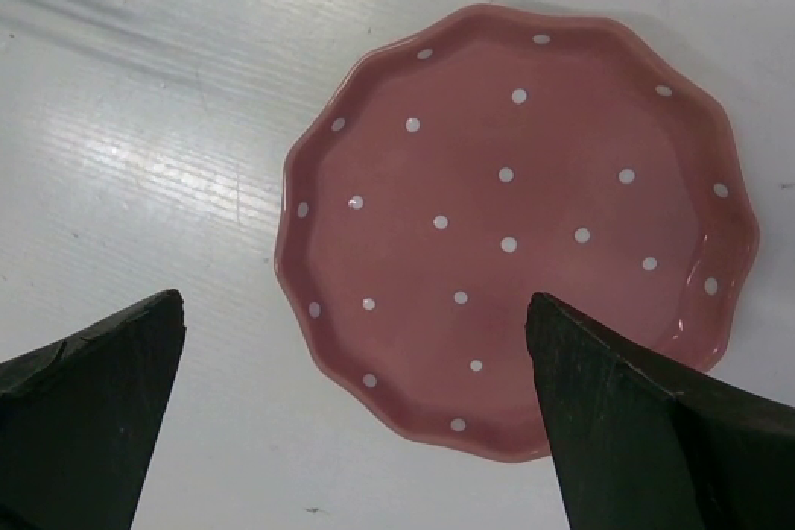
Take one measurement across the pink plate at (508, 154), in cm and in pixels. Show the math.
Physical size ≈ 19.5 cm
Edges: (303, 328), (727, 123)
Size in pixels = √((727 − 303)² + (328 − 123)²) = 471 px
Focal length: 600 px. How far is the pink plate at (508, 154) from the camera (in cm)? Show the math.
Distance = focal length × physical size ÷ size in pixels = 600 × 19.5 ÷ 471 = 24.8 cm
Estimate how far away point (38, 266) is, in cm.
32.0
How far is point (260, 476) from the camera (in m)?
0.327
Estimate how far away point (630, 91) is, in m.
0.237
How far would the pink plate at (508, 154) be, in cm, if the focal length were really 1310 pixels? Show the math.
Distance = focal length × physical size ÷ size in pixels = 1310 × 19.5 ÷ 471 = 54.2 cm
